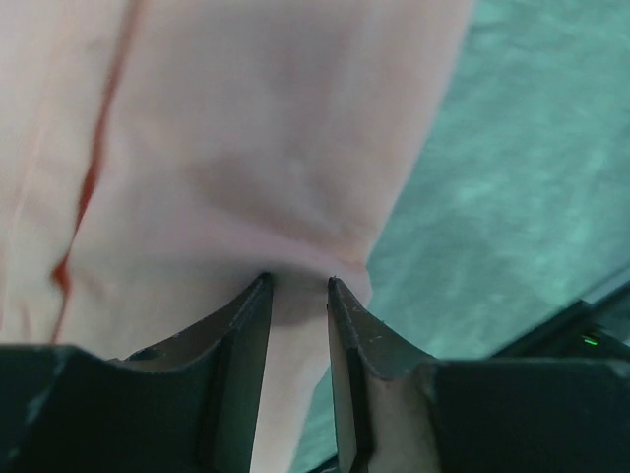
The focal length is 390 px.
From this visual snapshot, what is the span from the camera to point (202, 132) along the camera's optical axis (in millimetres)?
121

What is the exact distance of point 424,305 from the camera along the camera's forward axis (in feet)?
0.68

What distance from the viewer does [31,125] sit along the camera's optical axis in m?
0.10

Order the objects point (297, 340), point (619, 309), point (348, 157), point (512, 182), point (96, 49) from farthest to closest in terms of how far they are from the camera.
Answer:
point (619, 309) → point (512, 182) → point (297, 340) → point (348, 157) → point (96, 49)

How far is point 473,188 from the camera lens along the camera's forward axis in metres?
0.19

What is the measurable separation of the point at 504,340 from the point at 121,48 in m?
0.27

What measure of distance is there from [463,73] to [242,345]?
0.14 metres

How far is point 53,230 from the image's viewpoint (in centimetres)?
11.1

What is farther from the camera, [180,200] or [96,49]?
[180,200]

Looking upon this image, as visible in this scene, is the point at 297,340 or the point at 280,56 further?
the point at 297,340

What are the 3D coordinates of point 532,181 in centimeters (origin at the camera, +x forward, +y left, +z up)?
(20.9, -12.0, 3.1)

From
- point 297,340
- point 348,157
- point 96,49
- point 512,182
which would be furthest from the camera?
point 512,182

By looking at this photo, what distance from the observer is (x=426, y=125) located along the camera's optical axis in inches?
6.31

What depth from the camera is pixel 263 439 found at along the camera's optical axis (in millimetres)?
181

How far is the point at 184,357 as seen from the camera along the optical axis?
0.235 ft

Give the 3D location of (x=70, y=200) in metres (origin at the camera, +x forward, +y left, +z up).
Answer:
(0.110, 0.070, 0.011)

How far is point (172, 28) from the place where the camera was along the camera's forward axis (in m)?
0.11

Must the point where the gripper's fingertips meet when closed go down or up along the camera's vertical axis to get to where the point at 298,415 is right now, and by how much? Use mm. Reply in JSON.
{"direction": "down", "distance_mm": 68}

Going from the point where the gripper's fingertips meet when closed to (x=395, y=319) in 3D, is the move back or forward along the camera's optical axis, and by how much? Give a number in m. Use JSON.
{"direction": "forward", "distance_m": 0.050}

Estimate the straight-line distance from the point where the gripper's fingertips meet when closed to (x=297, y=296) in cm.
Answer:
1.0

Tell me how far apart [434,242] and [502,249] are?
5.7 centimetres

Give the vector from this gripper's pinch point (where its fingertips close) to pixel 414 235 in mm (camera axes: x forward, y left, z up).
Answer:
(33, -54, 20)

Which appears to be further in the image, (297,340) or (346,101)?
(297,340)

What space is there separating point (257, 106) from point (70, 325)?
0.09 meters

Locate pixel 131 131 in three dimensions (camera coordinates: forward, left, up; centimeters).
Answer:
(11.3, 5.4, 3.2)

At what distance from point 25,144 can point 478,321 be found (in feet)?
0.78

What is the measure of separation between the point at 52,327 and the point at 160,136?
7.0cm
